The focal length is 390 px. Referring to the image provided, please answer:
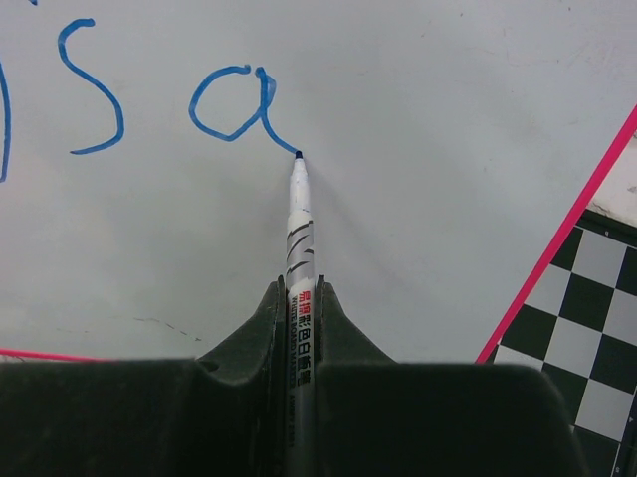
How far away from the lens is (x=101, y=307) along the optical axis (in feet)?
0.729

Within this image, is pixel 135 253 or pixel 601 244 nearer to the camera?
pixel 135 253

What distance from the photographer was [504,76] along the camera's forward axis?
0.142 meters

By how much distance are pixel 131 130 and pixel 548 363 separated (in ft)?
1.016

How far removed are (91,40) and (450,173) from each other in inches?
5.79

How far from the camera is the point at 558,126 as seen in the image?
0.153 meters

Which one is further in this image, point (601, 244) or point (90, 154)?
point (601, 244)

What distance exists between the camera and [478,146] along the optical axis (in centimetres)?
16.0

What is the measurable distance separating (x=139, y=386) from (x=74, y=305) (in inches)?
9.02

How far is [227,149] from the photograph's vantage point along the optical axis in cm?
16.4

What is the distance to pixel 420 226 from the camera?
0.607 ft

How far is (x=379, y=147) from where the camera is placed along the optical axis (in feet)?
0.531

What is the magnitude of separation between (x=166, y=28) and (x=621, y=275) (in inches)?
13.45

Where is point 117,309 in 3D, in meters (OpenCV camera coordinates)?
(-0.116, 0.039, 0.222)

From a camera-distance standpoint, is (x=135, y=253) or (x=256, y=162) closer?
(x=256, y=162)

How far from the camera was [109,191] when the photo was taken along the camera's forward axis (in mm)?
178

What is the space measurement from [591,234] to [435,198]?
0.200 m

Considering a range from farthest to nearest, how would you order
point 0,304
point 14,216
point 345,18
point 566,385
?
point 566,385, point 0,304, point 14,216, point 345,18

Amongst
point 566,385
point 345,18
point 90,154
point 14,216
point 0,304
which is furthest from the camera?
point 566,385

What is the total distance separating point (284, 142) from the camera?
161 mm

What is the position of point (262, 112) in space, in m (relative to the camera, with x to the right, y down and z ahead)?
(-0.023, -0.050, 0.154)

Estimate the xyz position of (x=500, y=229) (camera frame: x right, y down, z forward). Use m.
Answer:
(0.085, -0.006, 0.185)

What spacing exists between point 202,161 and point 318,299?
0.084 meters
